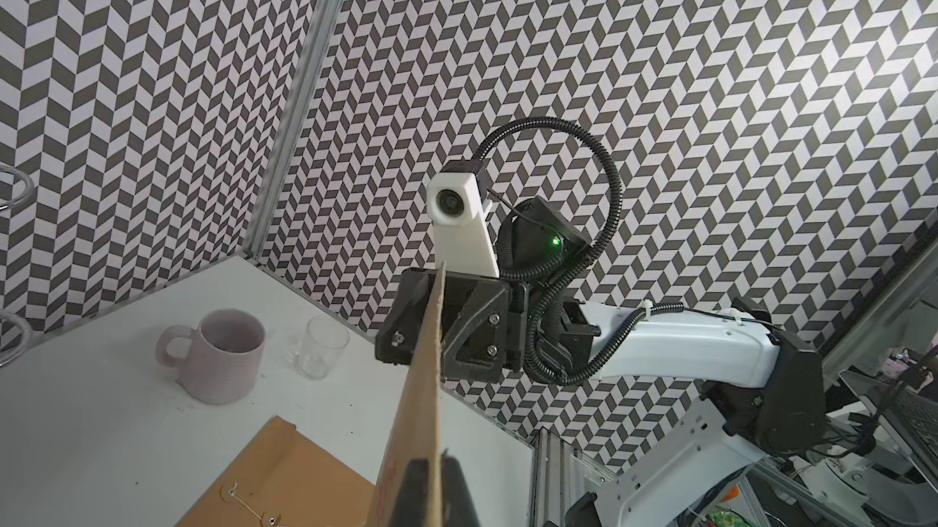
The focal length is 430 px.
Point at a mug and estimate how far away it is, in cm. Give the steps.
Position in the image: (218, 368)
Opposite edges: (202, 319), (229, 402)
Span in the image = √((229 − 202)² + (402 − 319)²) = 87 px
True span ≈ 11.6 cm
Distance from the camera = focal length × true span ÷ span in the image = 430 × 11.6 ÷ 87 = 57.3 cm
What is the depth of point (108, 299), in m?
0.66
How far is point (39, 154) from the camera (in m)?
0.47
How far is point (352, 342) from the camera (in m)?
0.82
